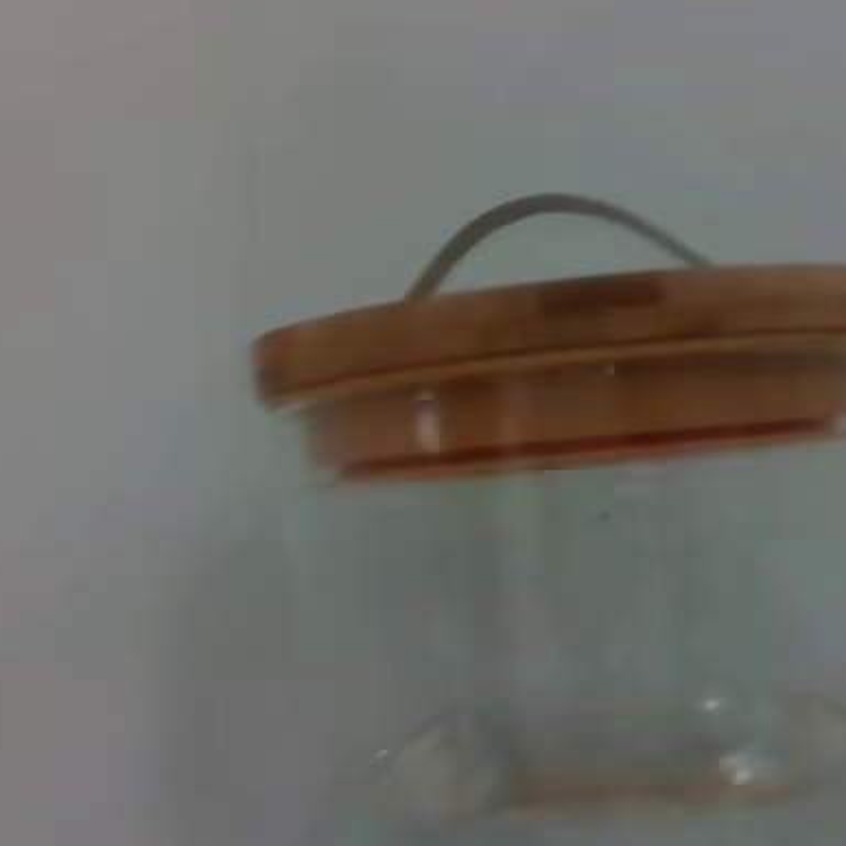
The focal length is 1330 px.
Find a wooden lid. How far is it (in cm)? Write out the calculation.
Position in the image: (753, 307)
Opposite edges: (573, 280), (580, 361)
Span in the image = √((580 - 573)² + (361 - 280)²) = 81 px
Actual span ≈ 1.5 cm
Distance = focal length × actual span / span in the image = 1330 × 1.5 / 81 = 24.6 cm
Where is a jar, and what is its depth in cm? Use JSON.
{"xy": [685, 418], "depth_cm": 25.2}
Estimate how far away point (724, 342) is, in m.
0.246
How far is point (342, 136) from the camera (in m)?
0.421
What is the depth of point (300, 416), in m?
0.289
